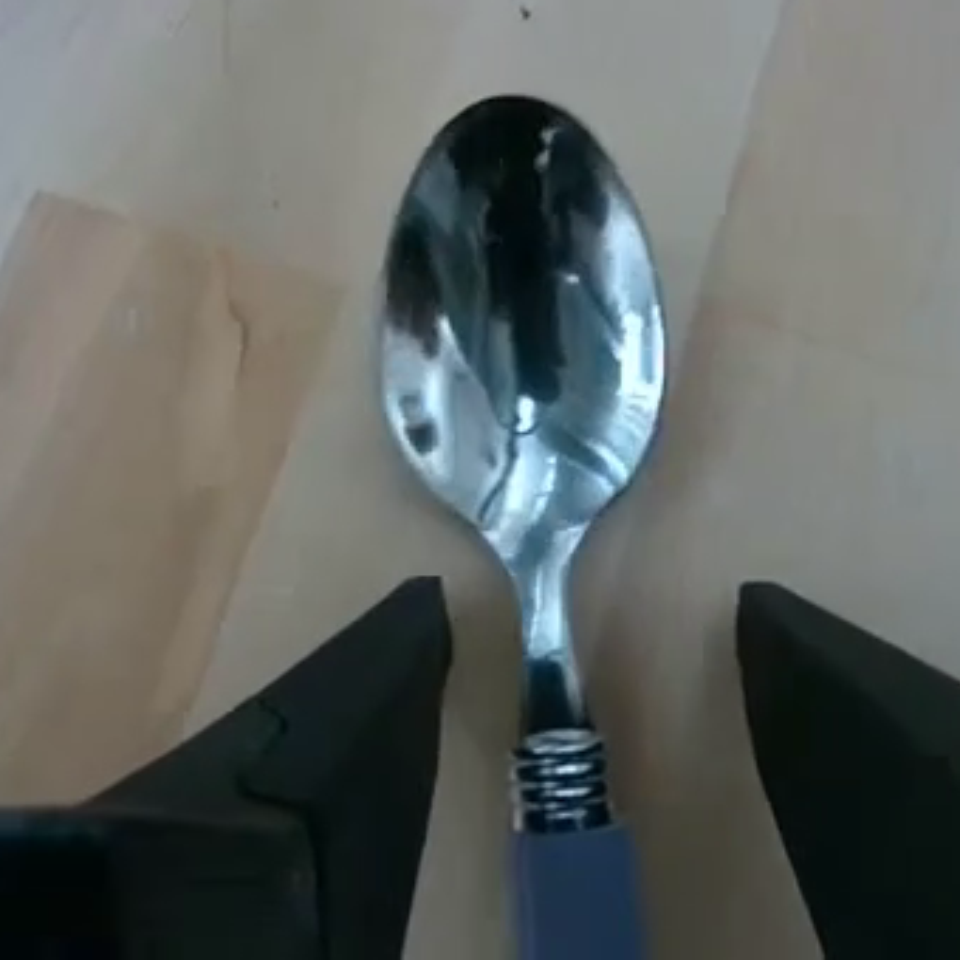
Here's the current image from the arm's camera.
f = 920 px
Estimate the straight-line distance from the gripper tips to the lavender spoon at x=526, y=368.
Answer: About 0.031m
